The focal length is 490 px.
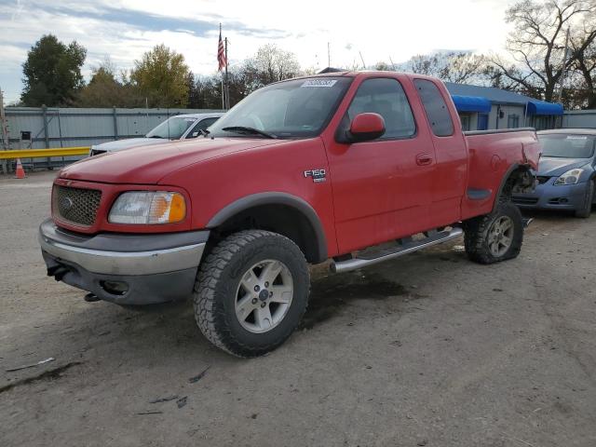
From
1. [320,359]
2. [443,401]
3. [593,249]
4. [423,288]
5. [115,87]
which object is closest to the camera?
[443,401]

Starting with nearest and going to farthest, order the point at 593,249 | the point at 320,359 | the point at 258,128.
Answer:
the point at 320,359, the point at 258,128, the point at 593,249

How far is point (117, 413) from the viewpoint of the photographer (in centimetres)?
281

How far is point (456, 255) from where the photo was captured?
6.21 m

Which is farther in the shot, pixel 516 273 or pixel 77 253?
pixel 516 273

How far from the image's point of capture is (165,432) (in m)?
2.65

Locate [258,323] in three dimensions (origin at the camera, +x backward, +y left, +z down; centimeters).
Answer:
(-344, 28, 70)

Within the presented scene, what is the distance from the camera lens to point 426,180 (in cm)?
448

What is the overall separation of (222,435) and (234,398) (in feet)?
1.17

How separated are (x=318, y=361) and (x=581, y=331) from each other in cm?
218

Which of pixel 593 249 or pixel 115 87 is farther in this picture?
pixel 115 87

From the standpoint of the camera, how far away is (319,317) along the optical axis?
419 cm

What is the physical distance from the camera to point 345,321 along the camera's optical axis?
410cm

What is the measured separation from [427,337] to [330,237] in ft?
3.55

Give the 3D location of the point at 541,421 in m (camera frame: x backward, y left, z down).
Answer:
(-2.72, -1.34, 1.09)

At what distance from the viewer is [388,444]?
253 cm

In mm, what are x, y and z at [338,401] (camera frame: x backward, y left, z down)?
(-2904, -239, 1052)

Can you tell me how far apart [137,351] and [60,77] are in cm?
6408

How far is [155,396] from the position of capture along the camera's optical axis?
300cm

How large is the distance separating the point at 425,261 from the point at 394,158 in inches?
86.8

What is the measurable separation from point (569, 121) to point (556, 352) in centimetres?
4279

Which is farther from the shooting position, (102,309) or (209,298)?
(102,309)

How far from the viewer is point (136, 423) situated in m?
2.73
